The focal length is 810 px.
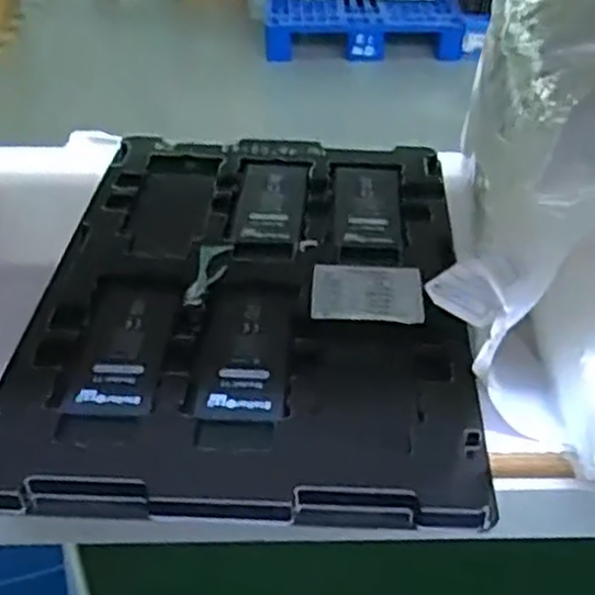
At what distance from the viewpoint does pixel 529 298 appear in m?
0.329

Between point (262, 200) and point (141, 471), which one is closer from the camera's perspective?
point (141, 471)

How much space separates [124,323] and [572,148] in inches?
9.34

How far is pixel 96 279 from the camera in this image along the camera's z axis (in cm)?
45.7

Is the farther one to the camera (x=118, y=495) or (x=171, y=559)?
(x=171, y=559)

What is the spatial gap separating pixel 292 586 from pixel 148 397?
0.827ft

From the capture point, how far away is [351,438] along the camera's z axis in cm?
36.3

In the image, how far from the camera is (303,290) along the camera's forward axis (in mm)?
451

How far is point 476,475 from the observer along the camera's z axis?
0.350m

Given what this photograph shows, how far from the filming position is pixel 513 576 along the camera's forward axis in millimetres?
559

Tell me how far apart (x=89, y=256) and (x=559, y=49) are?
0.282m

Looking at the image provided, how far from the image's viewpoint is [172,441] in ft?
1.180

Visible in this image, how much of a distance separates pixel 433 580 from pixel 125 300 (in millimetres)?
303

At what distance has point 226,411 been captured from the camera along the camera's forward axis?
380 mm

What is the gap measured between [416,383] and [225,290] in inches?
4.94

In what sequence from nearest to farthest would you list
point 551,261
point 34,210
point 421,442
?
point 551,261 < point 421,442 < point 34,210

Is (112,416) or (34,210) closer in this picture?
(112,416)

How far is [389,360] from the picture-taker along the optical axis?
40.2cm

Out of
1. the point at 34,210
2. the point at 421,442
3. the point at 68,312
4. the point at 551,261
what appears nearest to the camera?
the point at 551,261

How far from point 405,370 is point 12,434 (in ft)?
0.607

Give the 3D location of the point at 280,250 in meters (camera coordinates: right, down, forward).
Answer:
(-0.010, -0.027, 0.485)

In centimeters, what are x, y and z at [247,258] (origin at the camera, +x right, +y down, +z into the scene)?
(-2.9, -2.2, 47.6)

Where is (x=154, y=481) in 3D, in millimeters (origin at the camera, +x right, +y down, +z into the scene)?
(-61, 78, 342)
